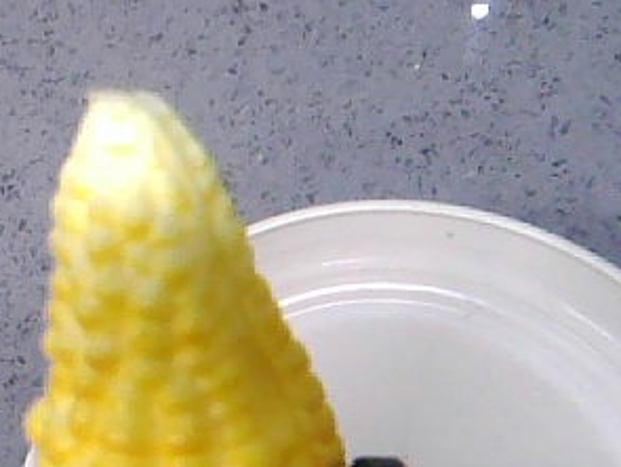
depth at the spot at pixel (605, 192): 32 centimeters
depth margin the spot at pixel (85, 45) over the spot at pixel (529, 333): 6 centimeters
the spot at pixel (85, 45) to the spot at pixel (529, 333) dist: 18 centimeters
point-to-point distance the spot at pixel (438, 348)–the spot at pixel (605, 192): 7 centimeters
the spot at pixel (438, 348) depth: 30 centimeters
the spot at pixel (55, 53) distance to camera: 35 centimeters
